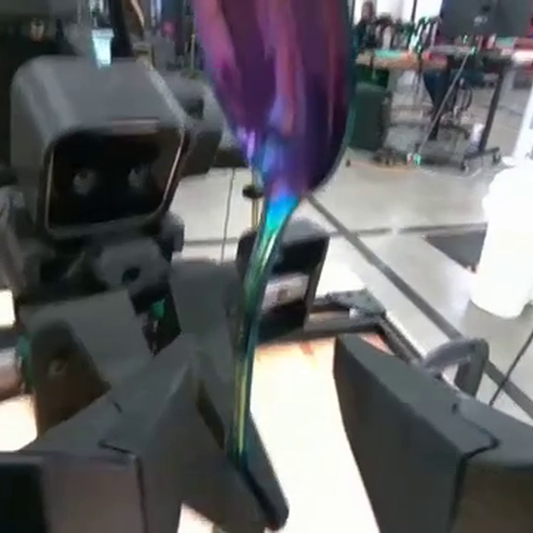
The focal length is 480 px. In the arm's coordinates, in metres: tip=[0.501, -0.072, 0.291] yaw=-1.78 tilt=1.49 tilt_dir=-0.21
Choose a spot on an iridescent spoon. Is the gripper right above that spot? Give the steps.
Iridescent spoon: at (279, 104)
Spot straight below the gripper: (274, 351)
Error right in the picture ≈ -0.003 m
Error up in the picture ≈ -0.001 m
Picture right, in the arm's axes = (cos(yaw), sin(yaw)) = (cos(-1.78), sin(-1.78)) = (-0.208, -0.978)
Picture up, in the arm's axes = (-sin(yaw), cos(yaw)) = (0.978, -0.208)
Move = error right × picture right + error up × picture up = -0.003 × (-0.208, -0.978) + (-0.001) × (0.978, -0.208) = (0.000, 0.003) m
Goal = tip + move = (0.501, -0.072) + (0.000, 0.003) = (0.501, -0.069) m
Distance to move = √(0.000² + 0.003²) = 0.003 m
Lined up (within 0.02 m)? 0.003 < 0.02, so yes
